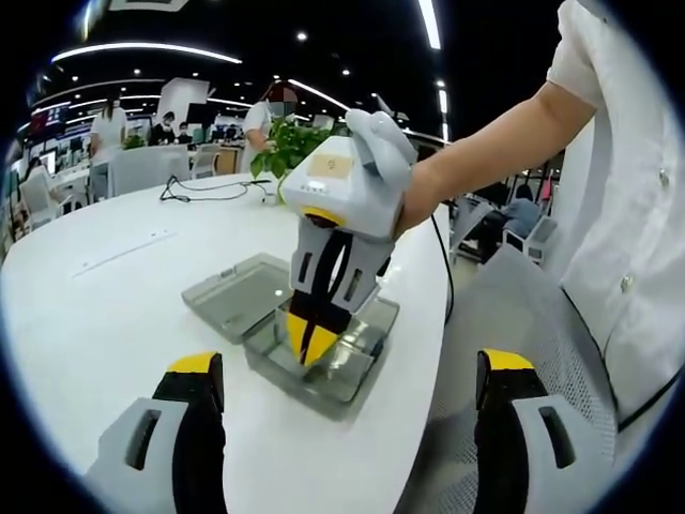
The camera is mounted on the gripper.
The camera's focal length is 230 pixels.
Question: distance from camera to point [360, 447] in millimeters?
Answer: It's about 147 mm away.

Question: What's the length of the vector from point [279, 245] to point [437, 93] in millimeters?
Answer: They're about 4835 mm apart.

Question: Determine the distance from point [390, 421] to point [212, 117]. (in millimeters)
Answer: They're about 4167 mm apart.

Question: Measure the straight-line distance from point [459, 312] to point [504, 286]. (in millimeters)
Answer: They're about 93 mm apart.

